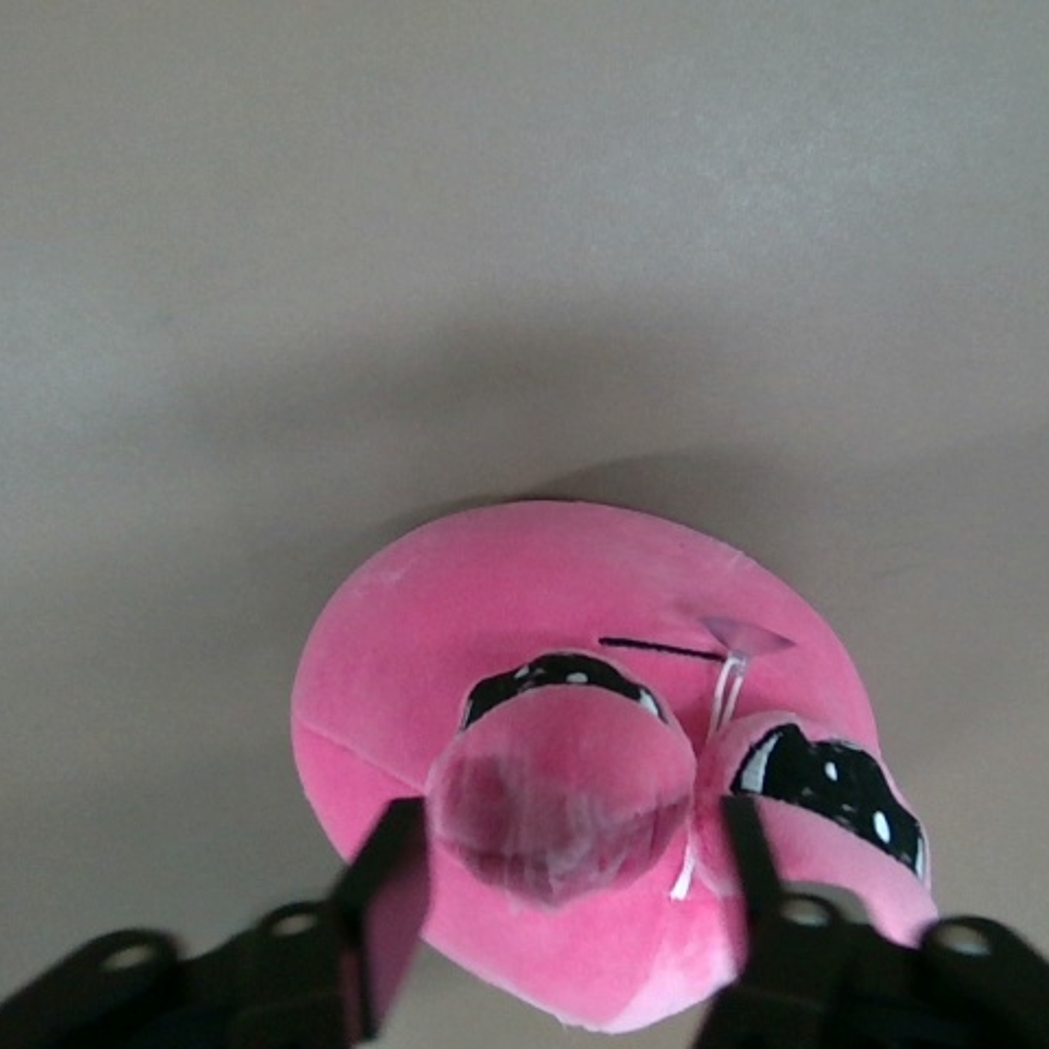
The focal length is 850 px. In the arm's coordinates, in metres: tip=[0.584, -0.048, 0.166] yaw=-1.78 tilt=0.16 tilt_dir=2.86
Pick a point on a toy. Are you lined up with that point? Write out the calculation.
Toy: at (567, 672)
Spot straight below the gripper: (572, 835)
Offset right in the image ≈ -0.002 m
Offset up in the image ≈ 0.023 m
Image right, in the arm's axes = (cos(yaw), sin(yaw)) = (cos(-1.78), sin(-1.78)) = (-0.208, -0.978)
Image up, in the arm's axes = (-sin(yaw), cos(yaw)) = (0.978, -0.208)
Move = offset right × image right + offset up × image up = -0.002 × (-0.208, -0.978) + 0.023 × (0.978, -0.208) = (0.023, -0.003) m
Goal = tip + move = (0.584, -0.048) + (0.023, -0.003) = (0.607, -0.051) m
Length of the move = √(0.023² + (-0.003)²) = 0.023 m
Lined up (within 0.02 m)? 0.023 ≥ 0.02, so no
